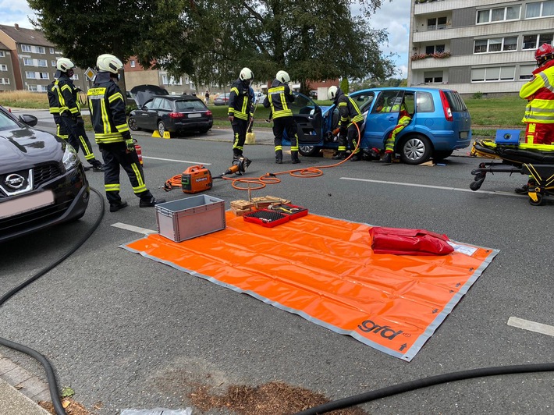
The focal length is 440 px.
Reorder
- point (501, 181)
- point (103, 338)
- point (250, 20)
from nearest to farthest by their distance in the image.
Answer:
point (103, 338) → point (501, 181) → point (250, 20)

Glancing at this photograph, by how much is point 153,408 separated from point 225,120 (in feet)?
76.6

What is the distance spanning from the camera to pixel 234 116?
971 cm

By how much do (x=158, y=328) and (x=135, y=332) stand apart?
17cm

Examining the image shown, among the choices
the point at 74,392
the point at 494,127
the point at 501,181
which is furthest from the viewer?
the point at 494,127

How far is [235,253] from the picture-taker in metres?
4.72

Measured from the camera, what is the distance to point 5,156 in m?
4.41

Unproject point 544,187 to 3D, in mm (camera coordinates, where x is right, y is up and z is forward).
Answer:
(3834, 285, 6266)

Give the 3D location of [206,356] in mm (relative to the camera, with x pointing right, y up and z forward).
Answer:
(-476, -1002, 2945)

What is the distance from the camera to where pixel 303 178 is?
8.80 meters

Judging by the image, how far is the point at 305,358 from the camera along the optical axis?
2.89 metres

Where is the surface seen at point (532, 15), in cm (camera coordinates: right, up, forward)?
(2291, 1724, 3916)

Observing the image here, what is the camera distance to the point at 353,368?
109 inches

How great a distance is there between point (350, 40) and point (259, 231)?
25159 mm

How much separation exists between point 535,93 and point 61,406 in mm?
7524

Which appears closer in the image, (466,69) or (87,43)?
(87,43)

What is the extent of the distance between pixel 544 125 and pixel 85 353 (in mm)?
7220

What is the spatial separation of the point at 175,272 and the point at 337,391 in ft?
7.38

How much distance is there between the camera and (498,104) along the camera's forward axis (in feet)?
89.8

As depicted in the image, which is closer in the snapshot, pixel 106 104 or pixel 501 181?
pixel 106 104

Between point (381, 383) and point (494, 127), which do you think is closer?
point (381, 383)

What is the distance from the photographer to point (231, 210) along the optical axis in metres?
6.44

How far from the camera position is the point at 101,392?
2615 millimetres
